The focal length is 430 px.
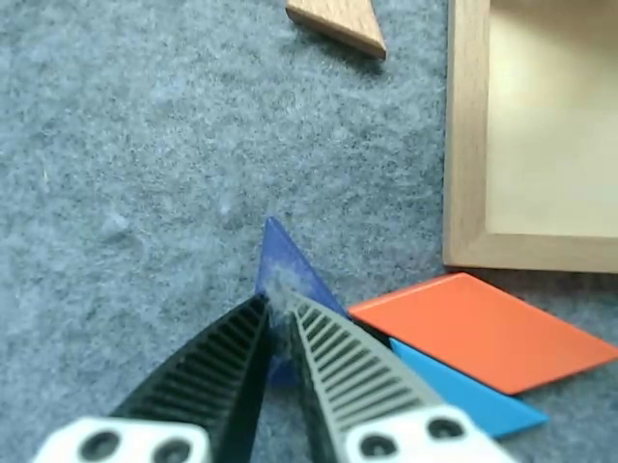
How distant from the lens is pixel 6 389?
135mm

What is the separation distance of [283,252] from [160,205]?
1.64 inches

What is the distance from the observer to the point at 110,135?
13.9 cm

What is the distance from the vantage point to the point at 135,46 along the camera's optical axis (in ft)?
0.459

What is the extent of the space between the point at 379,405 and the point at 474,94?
8.9 cm

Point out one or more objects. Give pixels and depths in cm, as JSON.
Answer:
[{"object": "blue triangle", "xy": [285, 275], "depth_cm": 12.7}]

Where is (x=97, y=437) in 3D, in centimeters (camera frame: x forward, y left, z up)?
(7.2, 3.5, -3.4)

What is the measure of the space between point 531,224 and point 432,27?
66mm

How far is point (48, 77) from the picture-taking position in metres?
0.141

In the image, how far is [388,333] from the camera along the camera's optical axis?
0.393 feet

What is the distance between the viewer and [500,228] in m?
0.126

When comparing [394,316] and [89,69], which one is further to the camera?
[89,69]

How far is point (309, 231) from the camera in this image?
0.132 m

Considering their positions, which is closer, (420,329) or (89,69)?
(420,329)

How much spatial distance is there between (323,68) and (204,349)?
90mm

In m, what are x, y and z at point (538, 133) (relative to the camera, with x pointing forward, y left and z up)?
(0.127, -0.066, 0.029)

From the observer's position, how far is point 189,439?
71mm
